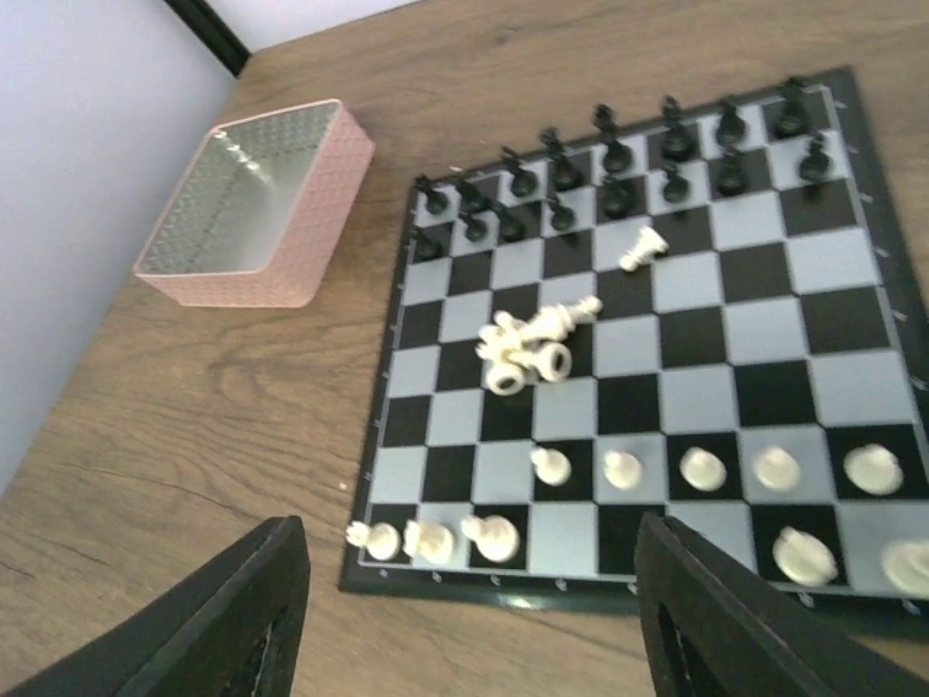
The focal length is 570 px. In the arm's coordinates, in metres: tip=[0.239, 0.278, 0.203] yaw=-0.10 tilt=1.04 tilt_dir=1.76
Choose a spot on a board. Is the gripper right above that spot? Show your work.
Board: at (775, 330)
Spot straight below the gripper: (661, 629)
Error right in the image ~ 0.072 m
Error up in the image ~ 0.122 m
Image right, in the arm's axes = (cos(yaw), sin(yaw)) = (cos(-0.10), sin(-0.10)) = (0.995, -0.100)
Image up, in the arm's axes = (-sin(yaw), cos(yaw)) = (0.100, 0.995)
Move = error right * image right + error up * image up = 0.072 * (0.995, -0.100) + 0.122 * (0.100, 0.995) = (0.084, 0.114) m
Target = tip + move = (0.239, 0.278) + (0.084, 0.114) = (0.323, 0.392) m
Length of the move = sqrt(0.084**2 + 0.114**2) = 0.142 m
Lined up (within 0.02 m)? 0.142 >= 0.02, so no
